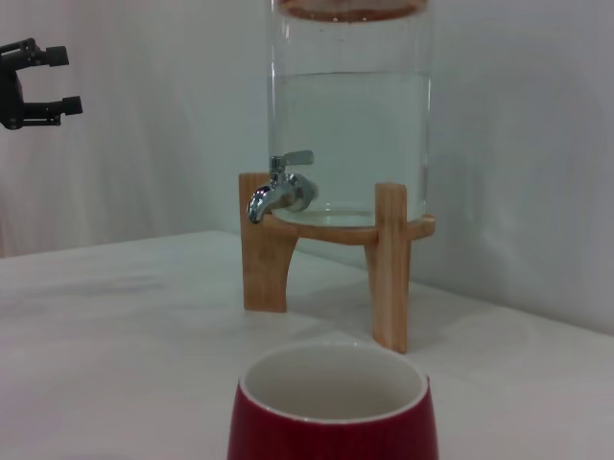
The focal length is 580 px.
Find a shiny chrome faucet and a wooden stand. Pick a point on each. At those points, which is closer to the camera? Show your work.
Shiny chrome faucet: pixel (291, 191), depth: about 50.4 cm
Wooden stand: pixel (270, 241), depth: about 58.6 cm
Comparison: 50.4 < 58.6
Closer to the camera: shiny chrome faucet
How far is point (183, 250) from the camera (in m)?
0.881
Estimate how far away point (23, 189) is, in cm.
192.0
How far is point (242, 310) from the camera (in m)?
0.611
